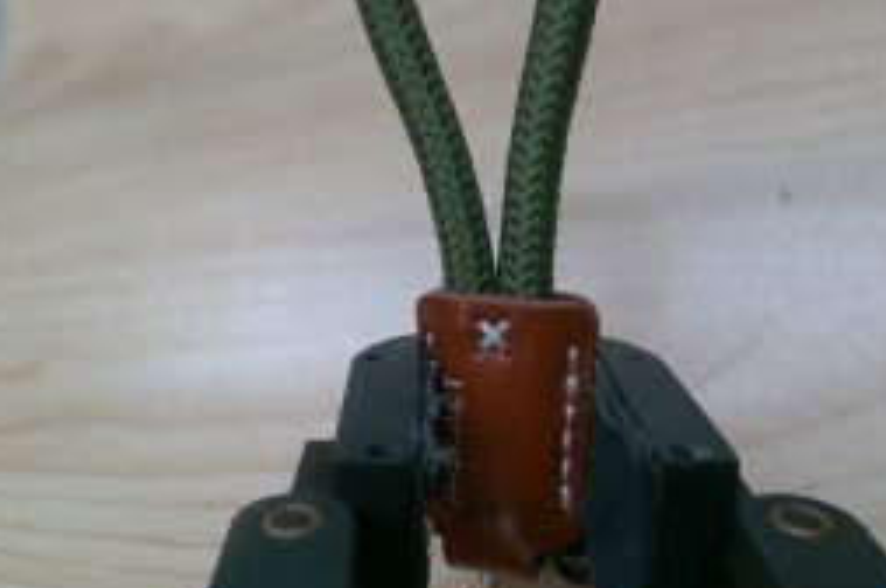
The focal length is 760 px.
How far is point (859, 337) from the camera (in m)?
0.148
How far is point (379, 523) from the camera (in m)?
0.075
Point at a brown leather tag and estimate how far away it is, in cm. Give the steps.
Position in the image: (506, 348)
Endpoints: (500, 567), (508, 298)
Span in the image = sqrt((508 - 500)^2 + (567 - 298)^2) = 269 px
Physical span: about 3.3 cm
Distance = focal length * physical span / span in the image = 760 * 3.3 / 269 = 9.3 cm
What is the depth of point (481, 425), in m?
0.093
